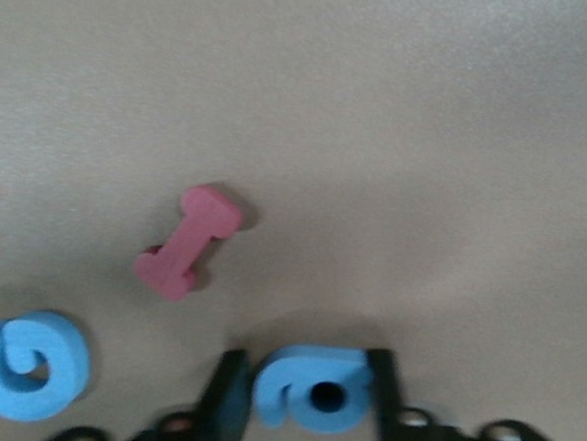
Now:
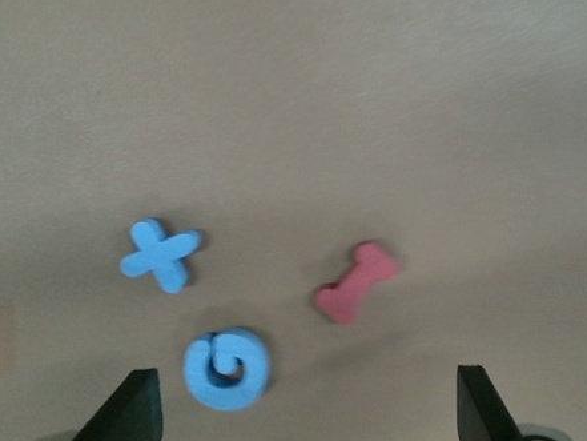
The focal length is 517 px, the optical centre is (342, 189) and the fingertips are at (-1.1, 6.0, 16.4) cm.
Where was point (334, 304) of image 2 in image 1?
[157, 272]
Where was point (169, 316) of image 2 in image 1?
out of view
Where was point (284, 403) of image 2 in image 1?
[108, 408]
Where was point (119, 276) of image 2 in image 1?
out of view
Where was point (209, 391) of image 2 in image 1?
[2, 396]
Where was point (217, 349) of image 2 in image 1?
[9, 341]
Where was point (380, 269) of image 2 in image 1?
[215, 222]
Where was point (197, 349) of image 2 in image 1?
out of view
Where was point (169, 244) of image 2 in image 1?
out of view
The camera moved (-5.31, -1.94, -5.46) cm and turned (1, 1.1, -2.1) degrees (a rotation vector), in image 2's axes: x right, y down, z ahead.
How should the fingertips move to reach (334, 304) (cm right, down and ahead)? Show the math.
In image 1: (157, 272)
Lens distortion: small
With the camera's turn undone = (157, 272) rotated by (-1, -1.1, 2.1) degrees = (142, 275)
Shift in x = 142 - 334 = -192 px
Pixels from centre = 142 - 342 = -200 px
Depth = (focal length * move right - pixels from centre * move ahead) / shift = (517 * (-5.31) - (-200) * (-5.46)) / (-192) = (-2745.27 - 1092) / (-192) = -3837.27 / (-192) = 20.0 cm
Right of the camera = (x - centre x) * depth / focal length = (334 - 342) * 20.0 / 517 = -0.3 cm
Down from the camera = (y - centre y) * depth / focal length = (304 - 189) * 20.0 / 517 = 4.4 cm
From the fingertips = (right, down, depth) - fingertips = (-0.3, 4.4, 20.0) - (-1.1, 6.0, 16.4) = (0.8, -1.6, 3.6) cm
Is that point where the fingertips would close? no
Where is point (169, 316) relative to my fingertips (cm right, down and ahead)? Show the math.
In image 1: out of view, so can't triangulate
Depth by eye ≈ 20.7 cm
Right of the camera = (x - centre x) * depth / focal length = (169 - 342) * 20.7 / 517 = -6.9 cm
Down from the camera = (y - centre y) * depth / focal length = (316 - 189) * 20.7 / 517 = 5.1 cm
From the fingertips = (right, down, depth) - fingertips = (-6.9, 5.1, 20.7) - (-1.1, 6.0, 16.4) = (-5.8, -0.9, 4.3) cm
Is that point where the fingertips would close? no
